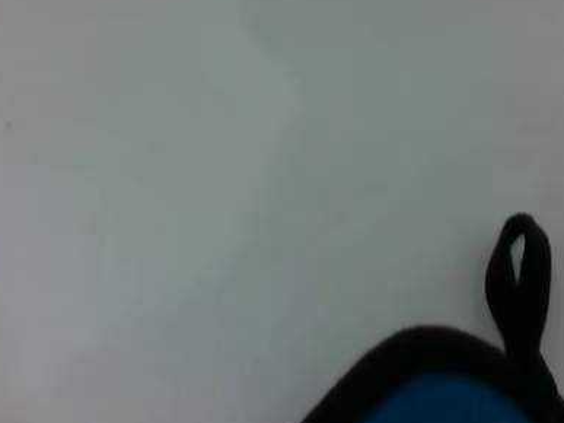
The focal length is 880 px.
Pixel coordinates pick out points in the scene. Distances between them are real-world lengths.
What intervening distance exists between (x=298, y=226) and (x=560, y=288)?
6.8 cm

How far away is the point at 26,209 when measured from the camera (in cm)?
22.9

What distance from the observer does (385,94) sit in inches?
9.29

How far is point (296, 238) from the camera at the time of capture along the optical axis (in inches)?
9.00

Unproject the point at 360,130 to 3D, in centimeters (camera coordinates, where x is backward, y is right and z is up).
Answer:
(-23.4, 2.1, 2.2)

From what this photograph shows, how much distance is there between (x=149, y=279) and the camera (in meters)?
0.225

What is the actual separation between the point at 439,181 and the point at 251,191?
1.94 inches

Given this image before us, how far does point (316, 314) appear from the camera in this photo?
0.224m

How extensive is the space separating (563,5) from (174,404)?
5.88 inches

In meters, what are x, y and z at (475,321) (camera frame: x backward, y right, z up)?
(-0.223, 0.048, -0.028)

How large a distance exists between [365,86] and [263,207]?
43 millimetres

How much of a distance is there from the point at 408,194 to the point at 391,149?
0.042 feet

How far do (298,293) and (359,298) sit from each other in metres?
0.016

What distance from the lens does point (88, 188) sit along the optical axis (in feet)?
0.756

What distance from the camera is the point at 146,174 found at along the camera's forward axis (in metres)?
0.231

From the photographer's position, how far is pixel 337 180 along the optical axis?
231 mm

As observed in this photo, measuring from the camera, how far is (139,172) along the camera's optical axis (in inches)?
9.10

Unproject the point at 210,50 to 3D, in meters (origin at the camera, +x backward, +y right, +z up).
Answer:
(-0.239, -0.019, 0.044)
